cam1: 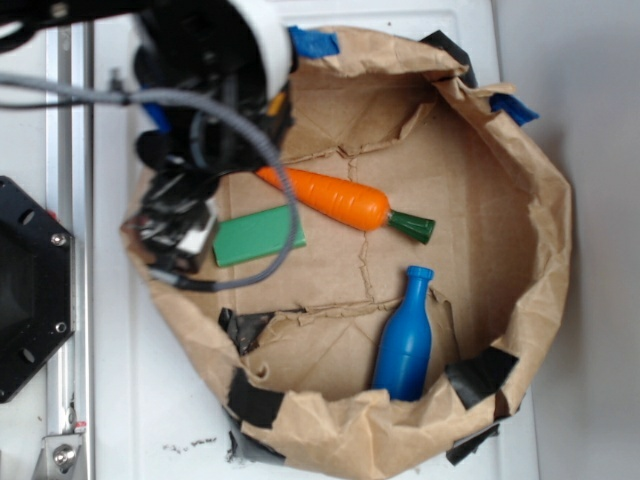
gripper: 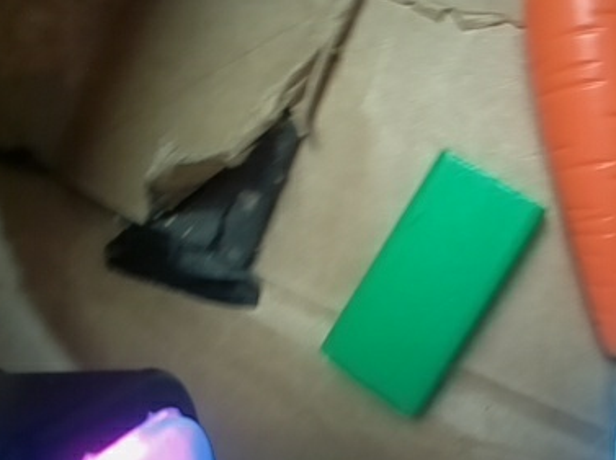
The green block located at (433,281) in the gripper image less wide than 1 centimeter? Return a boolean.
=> false
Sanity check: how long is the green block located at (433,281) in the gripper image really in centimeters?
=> 5.9 centimeters
